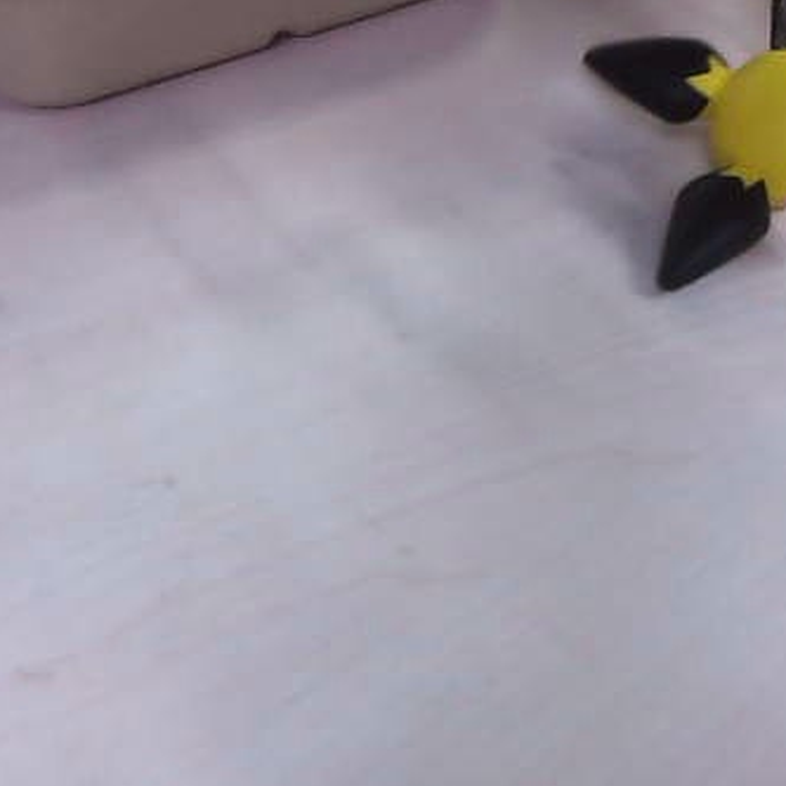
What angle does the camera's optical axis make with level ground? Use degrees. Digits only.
49
